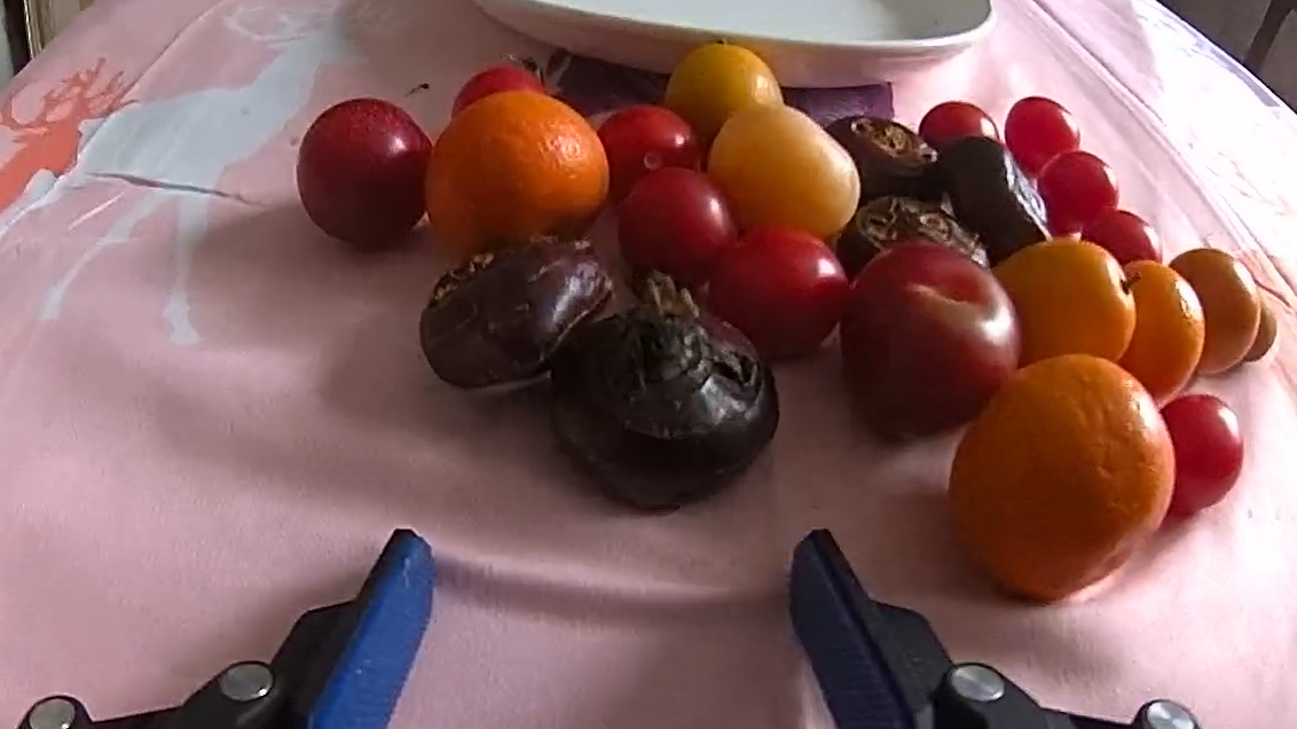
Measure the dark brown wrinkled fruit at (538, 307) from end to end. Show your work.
Physical size ≈ 4.0 cm
Edge pixels: (421, 340), (611, 288)
Size in the image = √((611 - 421)² + (340 - 288)²) = 197 px
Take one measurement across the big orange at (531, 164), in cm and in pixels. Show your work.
Physical size ≈ 4.3 cm
Edge pixels: (426, 187), (603, 149)
Size in the image = √((603 - 426)² + (187 - 149)²) = 181 px
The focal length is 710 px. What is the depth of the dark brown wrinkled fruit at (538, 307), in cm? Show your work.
Distance from the camera = focal length × physical size / size in the image = 710 × 4.0 / 197 = 14.4 cm
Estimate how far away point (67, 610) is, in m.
0.107
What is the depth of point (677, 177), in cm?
16.3
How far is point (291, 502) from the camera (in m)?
0.130
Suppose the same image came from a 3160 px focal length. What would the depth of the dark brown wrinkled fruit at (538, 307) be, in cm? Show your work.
Distance from the camera = focal length × physical size / size in the image = 3160 × 4.0 / 197 = 64.2 cm
